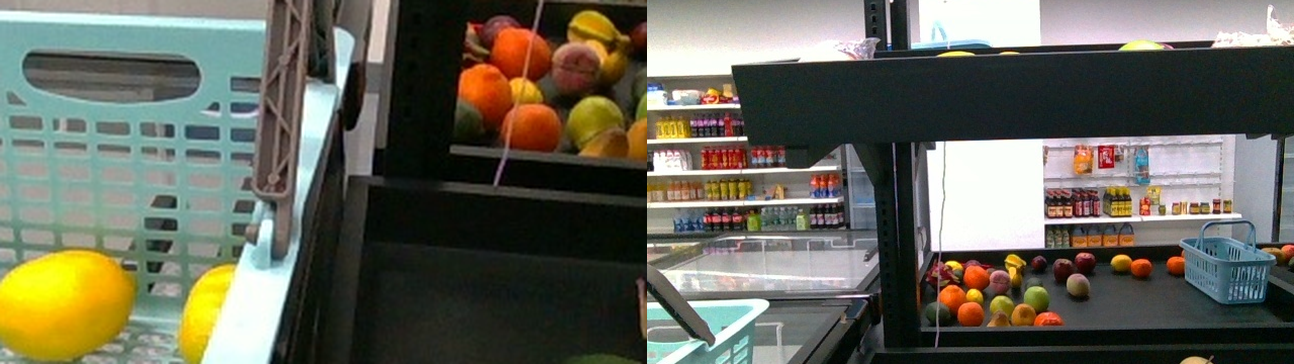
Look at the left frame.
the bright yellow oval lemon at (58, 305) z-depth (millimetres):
495
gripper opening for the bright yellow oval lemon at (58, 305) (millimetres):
67
